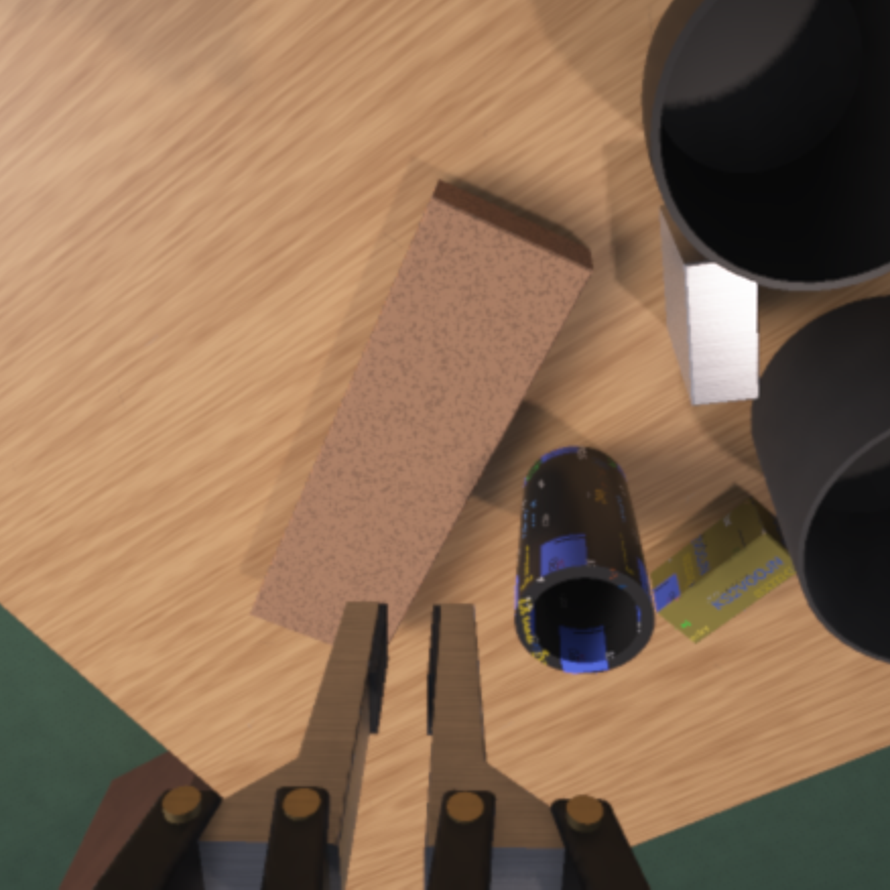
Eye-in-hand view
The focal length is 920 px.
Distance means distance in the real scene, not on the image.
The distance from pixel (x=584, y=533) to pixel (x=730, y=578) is 81mm.
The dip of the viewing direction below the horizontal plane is 59°.
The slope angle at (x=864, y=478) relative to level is 0°.
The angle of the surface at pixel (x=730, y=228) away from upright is 4°.
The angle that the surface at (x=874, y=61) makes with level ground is 81°.
